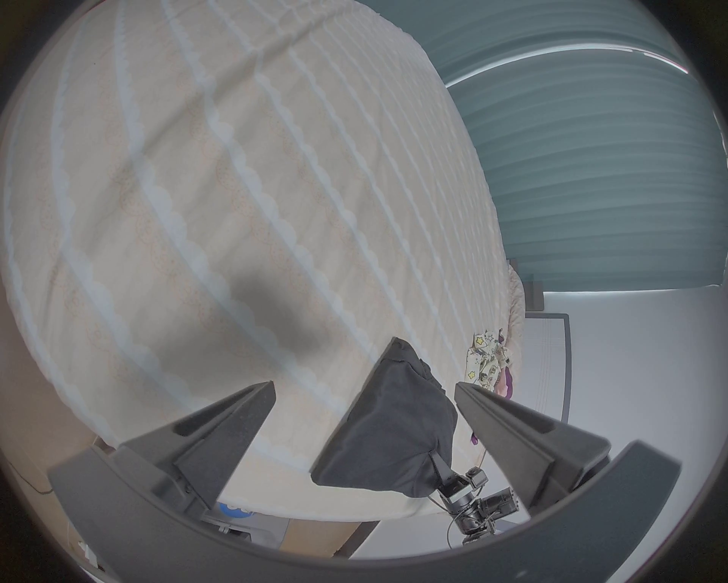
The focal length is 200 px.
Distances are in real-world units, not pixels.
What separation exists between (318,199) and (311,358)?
0.160 metres

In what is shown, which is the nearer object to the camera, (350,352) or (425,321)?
(350,352)

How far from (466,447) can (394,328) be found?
731 mm

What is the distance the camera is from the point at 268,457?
0.451ft

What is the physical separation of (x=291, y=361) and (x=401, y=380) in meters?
0.152

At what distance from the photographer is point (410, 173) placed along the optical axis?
318 mm

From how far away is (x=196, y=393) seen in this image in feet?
0.352

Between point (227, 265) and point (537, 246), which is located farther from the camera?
point (537, 246)

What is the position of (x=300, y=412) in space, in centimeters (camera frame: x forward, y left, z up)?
(16.6, 6.2, -11.7)

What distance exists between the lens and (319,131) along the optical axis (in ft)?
0.606

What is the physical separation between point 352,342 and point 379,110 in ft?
1.232

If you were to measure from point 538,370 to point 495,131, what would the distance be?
5.163ft

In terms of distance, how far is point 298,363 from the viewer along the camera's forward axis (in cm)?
17.0

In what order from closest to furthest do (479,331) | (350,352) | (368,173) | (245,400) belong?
(245,400)
(350,352)
(368,173)
(479,331)

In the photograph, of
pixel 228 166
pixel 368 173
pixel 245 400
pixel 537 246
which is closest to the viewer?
pixel 245 400

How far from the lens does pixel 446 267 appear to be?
1.308ft

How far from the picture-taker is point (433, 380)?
12.33 inches

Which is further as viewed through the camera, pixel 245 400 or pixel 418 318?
pixel 418 318

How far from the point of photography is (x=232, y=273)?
133 millimetres

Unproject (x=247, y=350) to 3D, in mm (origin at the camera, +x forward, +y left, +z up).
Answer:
(139, 93, -47)

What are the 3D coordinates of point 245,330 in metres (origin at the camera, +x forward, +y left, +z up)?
(0.139, 0.093, -0.031)

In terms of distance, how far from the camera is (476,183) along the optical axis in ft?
2.281

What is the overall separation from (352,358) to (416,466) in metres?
0.240
